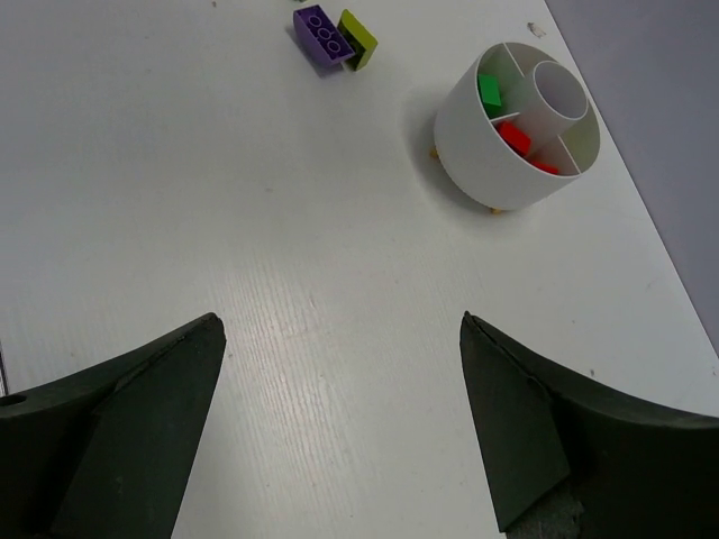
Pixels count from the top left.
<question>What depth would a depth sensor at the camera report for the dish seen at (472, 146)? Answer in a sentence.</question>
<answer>The distance from the camera to the dish seen at (472, 146) comes out to 39.8 centimetres.</answer>
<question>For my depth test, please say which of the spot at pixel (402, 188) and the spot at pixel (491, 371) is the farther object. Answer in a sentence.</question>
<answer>As for the spot at pixel (402, 188) and the spot at pixel (491, 371), the farther away is the spot at pixel (402, 188).</answer>
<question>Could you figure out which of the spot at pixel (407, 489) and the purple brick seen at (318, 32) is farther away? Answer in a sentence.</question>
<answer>Of the spot at pixel (407, 489) and the purple brick seen at (318, 32), the one with the larger depth is the purple brick seen at (318, 32).</answer>
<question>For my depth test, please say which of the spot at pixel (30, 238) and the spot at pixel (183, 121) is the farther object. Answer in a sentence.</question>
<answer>Of the spot at pixel (30, 238) and the spot at pixel (183, 121), the camera is farther from the spot at pixel (183, 121).</answer>
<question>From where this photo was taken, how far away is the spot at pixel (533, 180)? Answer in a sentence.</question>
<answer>The camera is separated from the spot at pixel (533, 180) by 39.0 centimetres.</answer>
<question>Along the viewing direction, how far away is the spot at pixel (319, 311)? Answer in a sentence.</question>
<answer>Seen from the camera, the spot at pixel (319, 311) lies at a depth of 36.5 centimetres.</answer>
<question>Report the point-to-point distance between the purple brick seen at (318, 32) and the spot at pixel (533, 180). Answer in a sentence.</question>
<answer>The spot at pixel (533, 180) lies at a distance from the purple brick seen at (318, 32) of about 24.9 centimetres.</answer>
